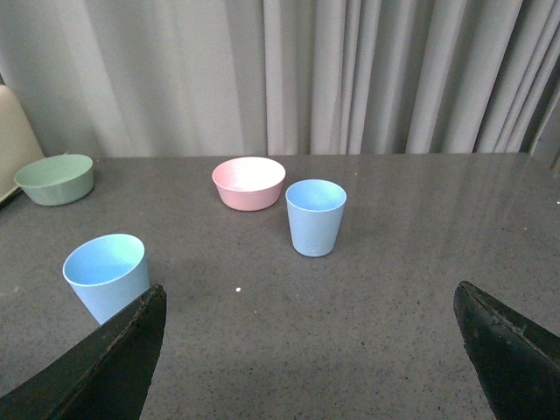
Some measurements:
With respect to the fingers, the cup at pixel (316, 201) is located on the right.
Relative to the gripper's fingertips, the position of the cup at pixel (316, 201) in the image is higher.
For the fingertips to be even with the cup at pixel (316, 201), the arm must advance 352 millimetres.
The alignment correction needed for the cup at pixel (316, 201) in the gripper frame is 41 millimetres to the right and 158 millimetres down.
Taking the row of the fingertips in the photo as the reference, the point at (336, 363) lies below it.
